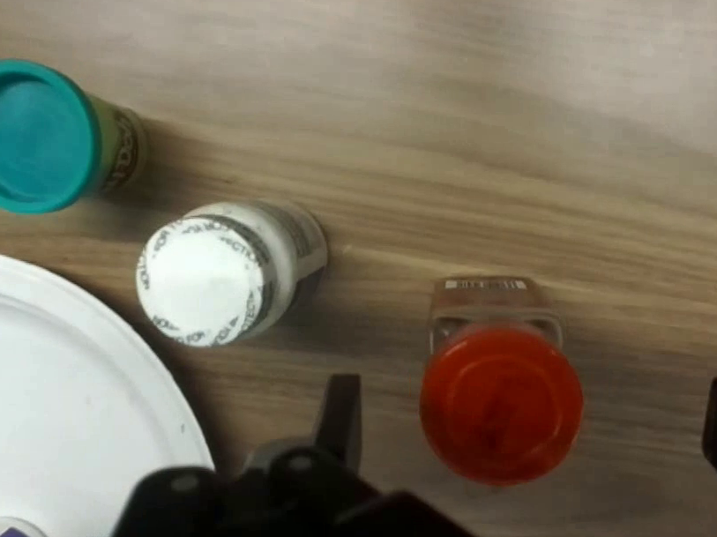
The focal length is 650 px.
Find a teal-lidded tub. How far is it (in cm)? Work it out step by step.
Location: (28, 137)
Edges: (5, 210), (74, 82)
Size in pixels = sqrt((74 - 5)**2 + (210 - 82)**2) = 145 px
Physical size ~ 5.1 cm
Distance from the camera = focal length * physical size / size in pixels = 650 * 5.1 / 145 = 22.9 cm
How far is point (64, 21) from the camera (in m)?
0.262
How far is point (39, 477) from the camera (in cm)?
30.3
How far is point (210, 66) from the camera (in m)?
0.262
